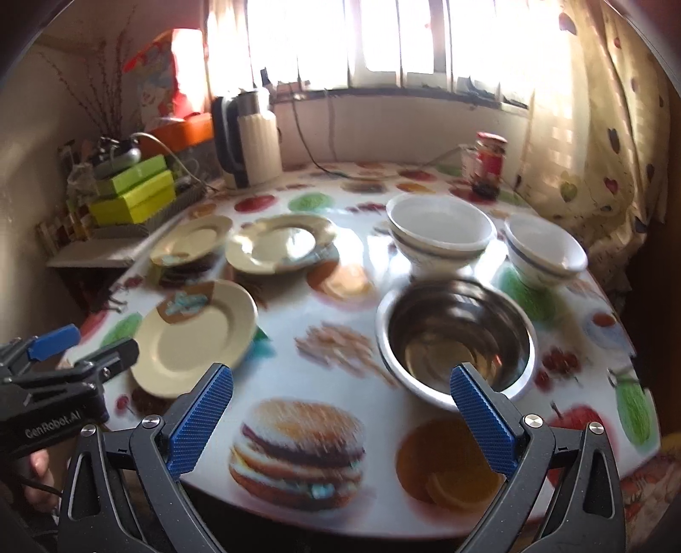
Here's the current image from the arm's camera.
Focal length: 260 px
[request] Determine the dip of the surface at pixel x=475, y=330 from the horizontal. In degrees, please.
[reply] 39°
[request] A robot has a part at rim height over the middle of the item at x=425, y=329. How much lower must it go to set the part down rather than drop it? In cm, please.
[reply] 3.7 centimeters
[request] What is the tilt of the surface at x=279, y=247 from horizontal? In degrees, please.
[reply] 2°
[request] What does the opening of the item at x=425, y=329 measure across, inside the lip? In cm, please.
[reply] 11.4 centimeters
